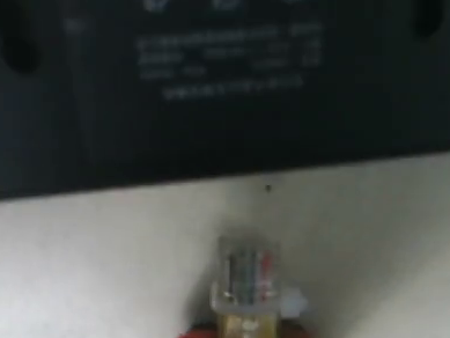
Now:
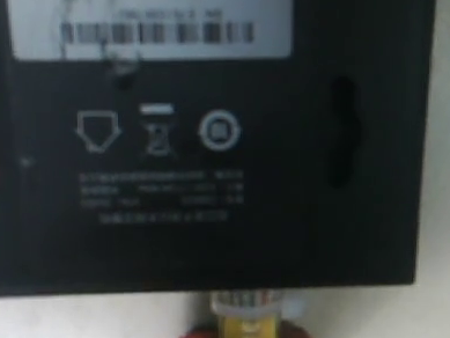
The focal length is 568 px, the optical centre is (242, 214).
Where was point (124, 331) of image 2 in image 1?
[140, 222]
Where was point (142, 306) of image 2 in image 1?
[163, 195]
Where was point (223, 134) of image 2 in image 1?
out of view
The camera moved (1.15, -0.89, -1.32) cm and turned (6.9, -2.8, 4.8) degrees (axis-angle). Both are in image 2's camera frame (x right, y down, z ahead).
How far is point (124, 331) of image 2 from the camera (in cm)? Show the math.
In image 1: (140, 222)
Lens distortion: small
Corrected for the turn = (140, 222) rotated by (-6.9, 2.8, -4.8) degrees = (171, 298)
Disparity in x = 171 - 124 = 47 px
Pixels from centre = 171 - 242 = -71 px
Depth = (focal length · move right - pixels from centre · move ahead) / disparity = (568 · 1.15 - (-71) · (-1.32)) / 47 = (653.2 - 93.72) / 47 = 559.48 / 47 = 11.9 cm
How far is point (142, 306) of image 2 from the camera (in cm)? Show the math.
In image 1: (163, 195)
Lens distortion: small
Corrected for the turn = (163, 195) rotated by (-6.9, 2.8, -4.8) degrees = (192, 269)
Disparity in x = 192 - 142 = 50 px
Pixels from centre = 192 - 242 = -50 px
Depth = (focal length · move right - pixels from centre · move ahead) / disparity = (568 · 1.15 - (-50) · (-1.32)) / 50 = (653.2 - 66) / 50 = 587.2 / 50 = 11.7 cm
